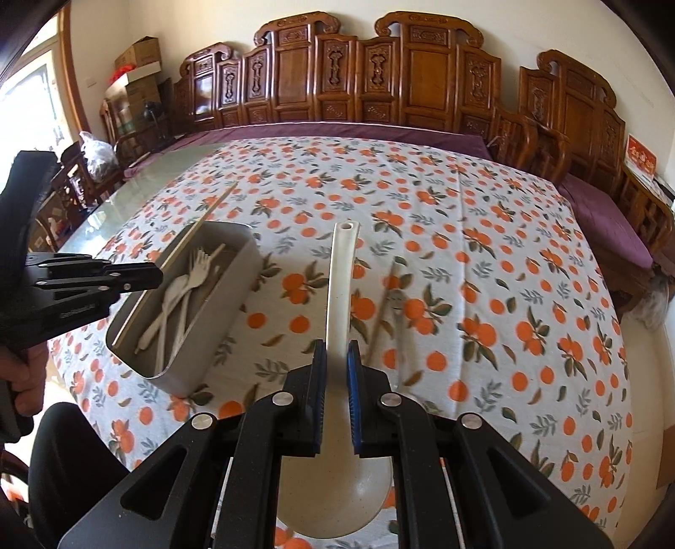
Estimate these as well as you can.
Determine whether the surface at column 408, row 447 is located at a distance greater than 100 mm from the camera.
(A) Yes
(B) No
B

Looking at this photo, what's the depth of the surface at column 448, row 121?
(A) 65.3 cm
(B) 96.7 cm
B

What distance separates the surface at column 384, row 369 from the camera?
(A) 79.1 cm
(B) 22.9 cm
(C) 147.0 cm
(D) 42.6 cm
B

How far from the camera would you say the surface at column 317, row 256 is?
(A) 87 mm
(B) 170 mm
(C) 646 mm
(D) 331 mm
D

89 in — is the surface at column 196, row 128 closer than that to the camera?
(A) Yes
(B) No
A

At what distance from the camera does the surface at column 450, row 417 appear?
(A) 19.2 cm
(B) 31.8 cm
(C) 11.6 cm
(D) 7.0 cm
A

